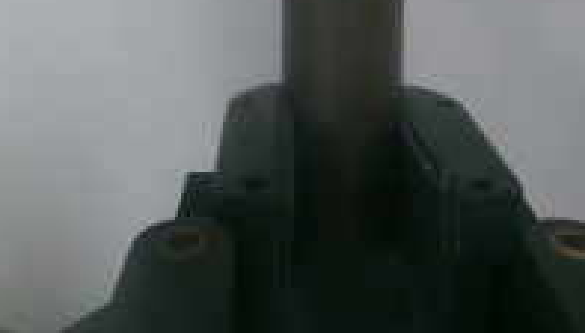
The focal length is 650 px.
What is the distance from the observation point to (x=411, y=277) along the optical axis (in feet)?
0.284

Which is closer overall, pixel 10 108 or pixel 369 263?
pixel 369 263

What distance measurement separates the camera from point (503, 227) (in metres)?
0.071

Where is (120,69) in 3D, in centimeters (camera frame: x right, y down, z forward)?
(-5.5, -3.1, 20.2)

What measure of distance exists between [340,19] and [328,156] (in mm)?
18

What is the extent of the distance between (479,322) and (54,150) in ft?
0.517

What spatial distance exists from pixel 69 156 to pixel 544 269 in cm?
16.4

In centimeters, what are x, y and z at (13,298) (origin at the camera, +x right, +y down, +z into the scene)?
(-8.1, 3.8, 19.1)

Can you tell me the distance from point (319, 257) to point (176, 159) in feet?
0.368

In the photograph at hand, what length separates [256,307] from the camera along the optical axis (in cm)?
7.3

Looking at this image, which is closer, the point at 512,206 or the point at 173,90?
the point at 512,206

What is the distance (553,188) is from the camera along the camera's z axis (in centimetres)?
17.7

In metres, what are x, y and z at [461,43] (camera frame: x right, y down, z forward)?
(0.050, -0.037, 0.189)

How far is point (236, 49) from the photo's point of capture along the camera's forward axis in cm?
19.9

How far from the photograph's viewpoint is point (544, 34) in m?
0.186

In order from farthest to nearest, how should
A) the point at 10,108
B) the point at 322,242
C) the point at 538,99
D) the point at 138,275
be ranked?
the point at 10,108, the point at 538,99, the point at 322,242, the point at 138,275

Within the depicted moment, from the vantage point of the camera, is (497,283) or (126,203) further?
(126,203)

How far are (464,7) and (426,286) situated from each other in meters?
0.132

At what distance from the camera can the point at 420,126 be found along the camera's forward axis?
8.2cm

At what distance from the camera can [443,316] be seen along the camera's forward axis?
0.250 feet

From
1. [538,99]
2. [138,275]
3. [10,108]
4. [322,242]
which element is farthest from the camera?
[10,108]

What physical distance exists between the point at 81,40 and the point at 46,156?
39mm

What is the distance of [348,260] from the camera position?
8.9 centimetres
